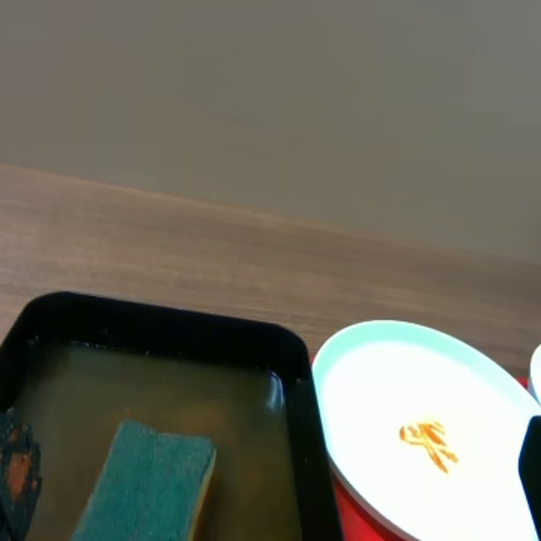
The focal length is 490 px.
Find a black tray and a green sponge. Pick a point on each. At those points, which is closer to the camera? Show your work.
Black tray: pixel (119, 338), depth ≈ 33.7 cm
Green sponge: pixel (143, 508), depth ≈ 22.0 cm
Comparison: 22.0 < 33.7
Closer to the camera: green sponge
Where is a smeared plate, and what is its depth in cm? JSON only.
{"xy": [400, 374], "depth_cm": 37.4}
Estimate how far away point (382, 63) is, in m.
0.550
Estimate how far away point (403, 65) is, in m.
0.553
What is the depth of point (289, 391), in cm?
34.2
